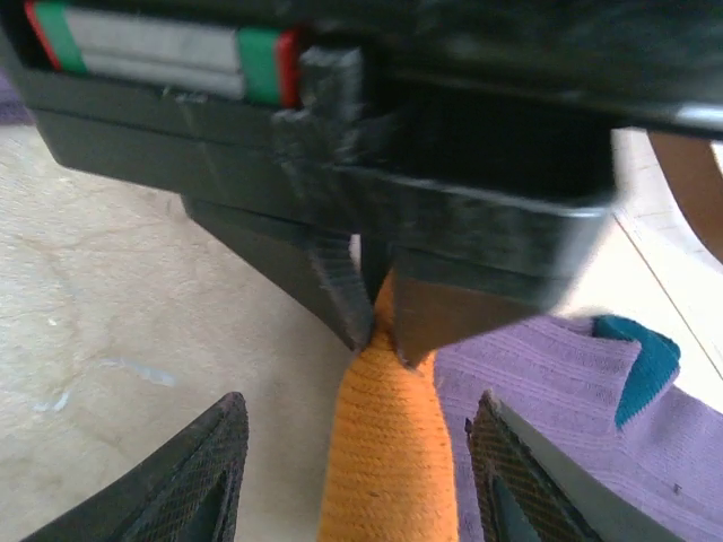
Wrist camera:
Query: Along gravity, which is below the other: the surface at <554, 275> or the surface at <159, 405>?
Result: It's the surface at <159, 405>.
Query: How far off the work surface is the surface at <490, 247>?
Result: Its height is 9.3 centimeters.
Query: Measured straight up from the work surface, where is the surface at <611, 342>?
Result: Its height is 1.9 centimeters.
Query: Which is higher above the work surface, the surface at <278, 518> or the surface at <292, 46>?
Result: It's the surface at <292, 46>.
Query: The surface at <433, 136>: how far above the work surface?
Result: It's 9.1 centimeters up.
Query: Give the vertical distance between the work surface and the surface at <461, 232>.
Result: Its height is 9.2 centimeters.
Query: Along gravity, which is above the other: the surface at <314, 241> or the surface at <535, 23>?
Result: It's the surface at <535, 23>.
